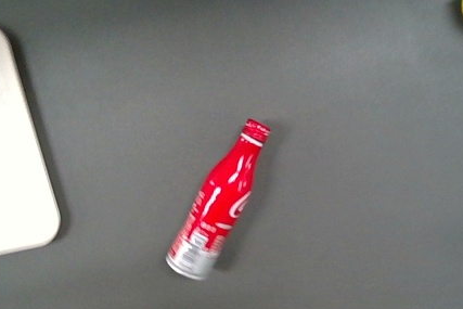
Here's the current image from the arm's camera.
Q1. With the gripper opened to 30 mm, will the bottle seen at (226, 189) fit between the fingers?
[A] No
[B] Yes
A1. A

